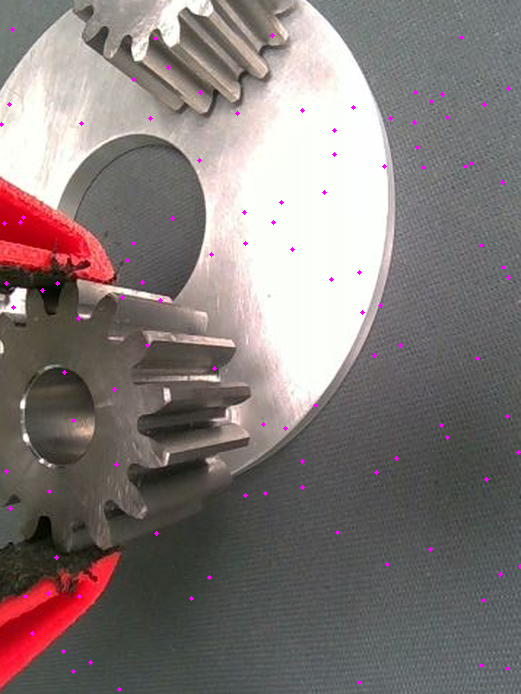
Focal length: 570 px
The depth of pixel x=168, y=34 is 110 millimetres.
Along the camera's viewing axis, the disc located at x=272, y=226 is 128 millimetres out.
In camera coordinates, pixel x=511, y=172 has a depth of 116 millimetres.
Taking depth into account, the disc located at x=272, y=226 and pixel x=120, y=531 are 76 millimetres apart.
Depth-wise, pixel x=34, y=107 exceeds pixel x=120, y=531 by 84 millimetres.
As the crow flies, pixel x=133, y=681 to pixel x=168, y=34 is 156 millimetres.
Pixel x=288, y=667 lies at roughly 129 millimetres from the camera.
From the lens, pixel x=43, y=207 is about 76 millimetres away.
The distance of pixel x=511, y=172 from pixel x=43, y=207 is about 91 millimetres.
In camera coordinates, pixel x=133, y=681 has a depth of 146 millimetres.
